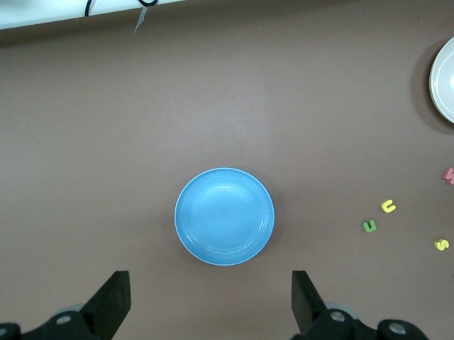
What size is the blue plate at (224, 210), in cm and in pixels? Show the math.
Real size ≈ 19.8 cm
Opposite edges: (174, 216), (274, 216)
Size in pixels = 274 − 174 = 100 px
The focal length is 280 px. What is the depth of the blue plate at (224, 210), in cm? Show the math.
Depth = focal length × real size / size in pixels = 280 × 19.8 / 100 = 55.4 cm
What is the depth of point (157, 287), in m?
0.57
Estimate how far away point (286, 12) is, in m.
0.55
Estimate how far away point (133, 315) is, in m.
0.58
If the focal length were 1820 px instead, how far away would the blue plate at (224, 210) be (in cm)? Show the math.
Depth = focal length × real size / size in pixels = 1820 × 19.8 / 100 = 360.4 cm
